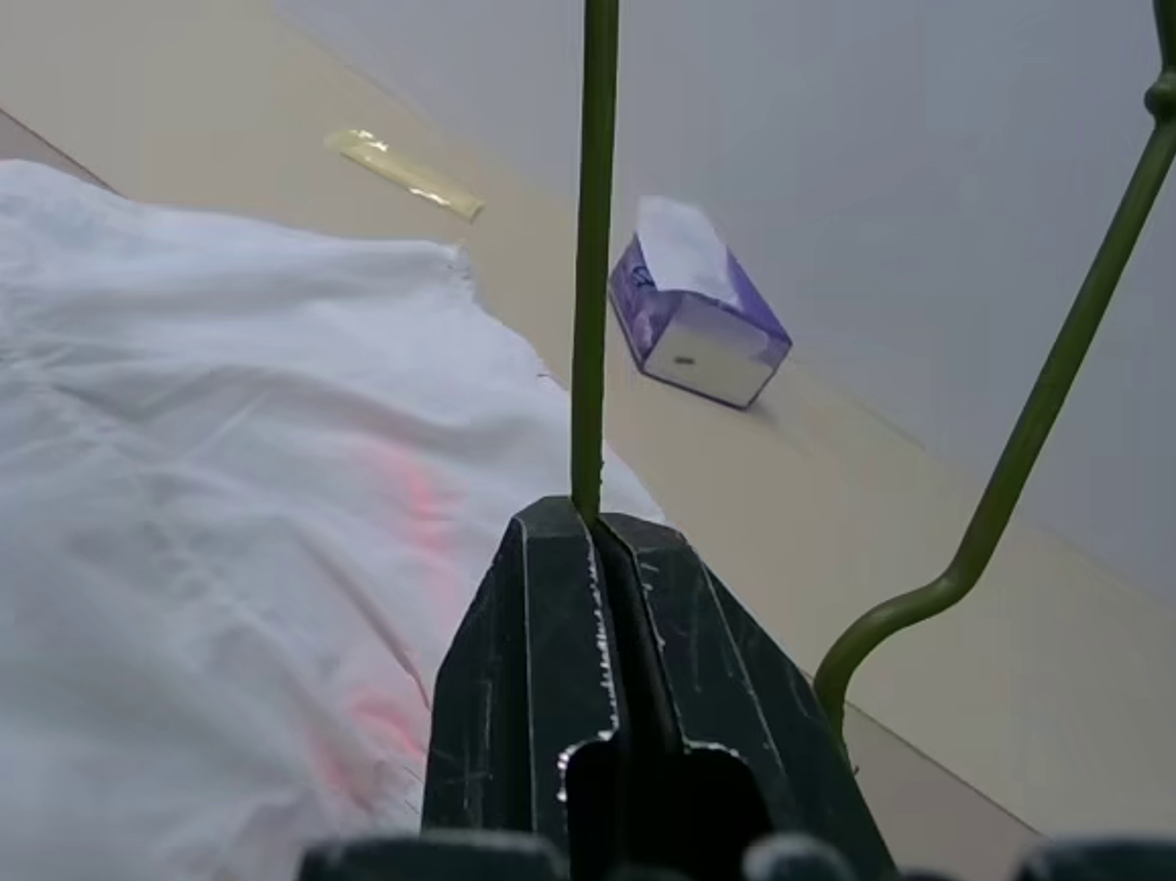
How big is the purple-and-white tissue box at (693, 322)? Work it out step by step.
Real size ≈ 13.9 cm
Opposite edges: (635, 238), (750, 403)
Apparent size = √((750 − 635)² + (403 − 238)²) = 201 px
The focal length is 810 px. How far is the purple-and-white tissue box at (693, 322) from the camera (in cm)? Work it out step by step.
Distance = focal length × real size ÷ apparent size = 810 × 13.9 ÷ 201 = 56.0 cm
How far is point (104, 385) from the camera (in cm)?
28.2
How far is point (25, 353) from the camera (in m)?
0.273
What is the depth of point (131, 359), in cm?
29.6
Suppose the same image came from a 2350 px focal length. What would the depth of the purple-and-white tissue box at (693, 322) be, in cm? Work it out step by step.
Distance = focal length × real size ÷ apparent size = 2350 × 13.9 ÷ 201 = 162.5 cm
